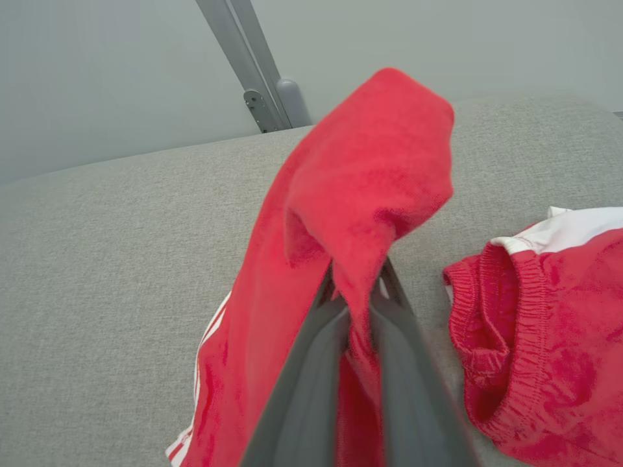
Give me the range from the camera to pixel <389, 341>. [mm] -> 70 mm
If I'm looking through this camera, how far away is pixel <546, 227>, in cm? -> 20 cm
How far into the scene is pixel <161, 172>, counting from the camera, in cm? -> 38 cm
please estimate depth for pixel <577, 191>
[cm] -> 25 cm
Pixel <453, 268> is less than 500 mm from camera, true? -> yes
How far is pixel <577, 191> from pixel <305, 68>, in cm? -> 48 cm
